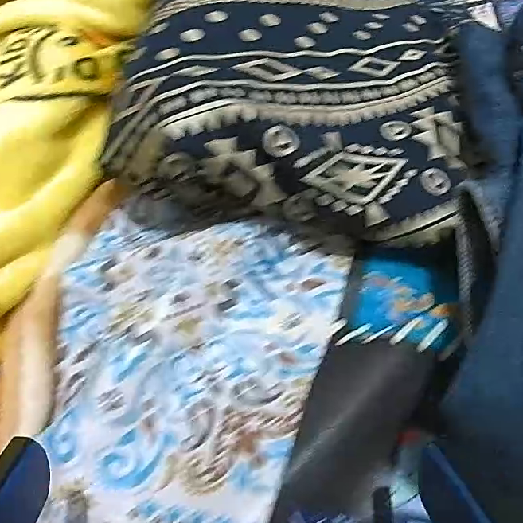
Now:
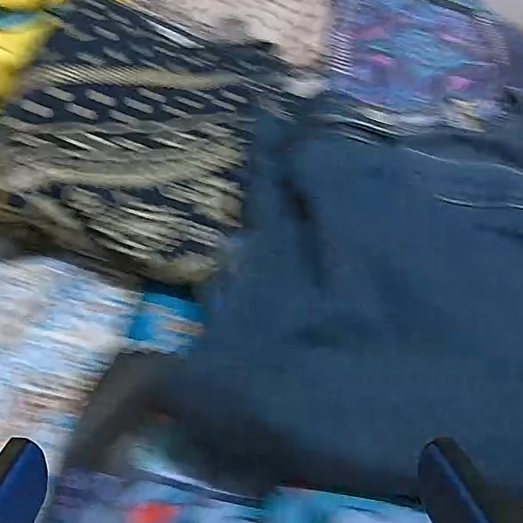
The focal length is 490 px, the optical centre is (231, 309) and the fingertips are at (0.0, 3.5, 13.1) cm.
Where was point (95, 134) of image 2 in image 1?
[270, 59]
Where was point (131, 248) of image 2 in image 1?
[345, 202]
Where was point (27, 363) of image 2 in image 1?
[219, 367]
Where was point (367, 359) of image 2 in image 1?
out of view
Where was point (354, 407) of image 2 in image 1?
out of view
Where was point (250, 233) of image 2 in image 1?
[503, 174]
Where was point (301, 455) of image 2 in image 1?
out of view
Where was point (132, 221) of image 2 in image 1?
[339, 166]
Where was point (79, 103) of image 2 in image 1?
[240, 26]
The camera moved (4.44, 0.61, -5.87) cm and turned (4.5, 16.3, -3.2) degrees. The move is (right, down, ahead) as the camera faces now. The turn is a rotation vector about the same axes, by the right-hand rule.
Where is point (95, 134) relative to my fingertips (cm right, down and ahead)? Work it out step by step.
Same point in image 1: (270, 59)
Lens distortion: too large to triangulate
Estimated depth ≈ 25.9 cm
Right of the camera ≈ -7.8 cm
Down from the camera ≈ -9.9 cm
From the fingertips = (right, down, depth) − fingertips = (-7.8, -9.9, 25.9) − (0.0, 3.5, 13.1) = (-7.8, -13.4, 12.8) cm
Would the fingertips close on that exact spot? no
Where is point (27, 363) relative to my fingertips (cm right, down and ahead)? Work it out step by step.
Same point in image 1: (219, 367)
Lens distortion: too large to triangulate
Estimated depth ≈ 22.2 cm
Right of the camera ≈ -9.9 cm
Down from the camera ≈ 2.6 cm
From the fingertips = (right, down, depth) − fingertips = (-9.9, 2.6, 22.2) − (0.0, 3.5, 13.1) = (-9.9, -0.9, 9.1) cm
Would the fingertips close on that exact spot? no
